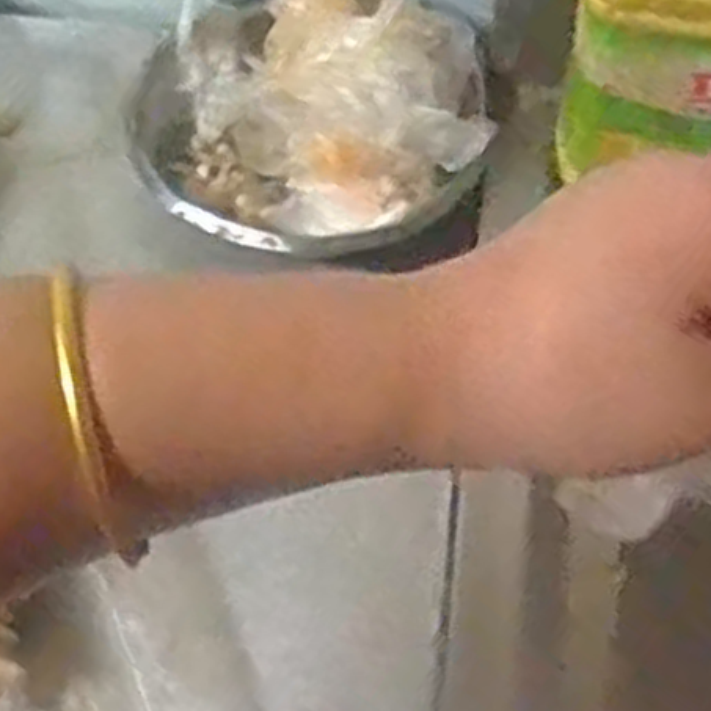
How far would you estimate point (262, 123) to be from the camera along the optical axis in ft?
2.122

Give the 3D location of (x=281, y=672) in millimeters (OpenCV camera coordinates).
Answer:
(-34, 146, 555)

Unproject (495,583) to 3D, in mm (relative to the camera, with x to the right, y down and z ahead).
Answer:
(64, 104, 549)

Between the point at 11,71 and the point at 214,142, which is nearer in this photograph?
the point at 214,142

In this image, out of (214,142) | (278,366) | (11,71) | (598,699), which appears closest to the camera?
(278,366)

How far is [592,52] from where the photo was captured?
0.535 meters

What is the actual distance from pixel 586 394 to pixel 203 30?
493mm

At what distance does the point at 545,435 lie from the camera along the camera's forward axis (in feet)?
0.876

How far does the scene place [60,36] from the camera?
29.85 inches

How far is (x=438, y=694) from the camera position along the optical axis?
1.776 feet

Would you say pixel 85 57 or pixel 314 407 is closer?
pixel 314 407

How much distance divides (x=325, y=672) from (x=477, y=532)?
0.312ft

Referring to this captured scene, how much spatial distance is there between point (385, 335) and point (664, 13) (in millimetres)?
324

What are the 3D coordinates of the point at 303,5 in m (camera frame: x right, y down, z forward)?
(-0.029, -0.193, 0.642)

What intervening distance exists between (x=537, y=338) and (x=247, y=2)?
505 millimetres

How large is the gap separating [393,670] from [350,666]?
0.065 feet

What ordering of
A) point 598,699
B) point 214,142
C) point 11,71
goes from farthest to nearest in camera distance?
point 11,71
point 214,142
point 598,699

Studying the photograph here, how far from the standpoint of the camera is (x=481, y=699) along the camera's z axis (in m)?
0.537

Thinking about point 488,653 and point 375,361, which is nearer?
point 375,361

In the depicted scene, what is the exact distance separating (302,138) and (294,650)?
0.866 feet

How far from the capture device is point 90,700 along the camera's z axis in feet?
1.834

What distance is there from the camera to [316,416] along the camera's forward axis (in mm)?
254

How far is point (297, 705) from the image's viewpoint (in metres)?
0.550
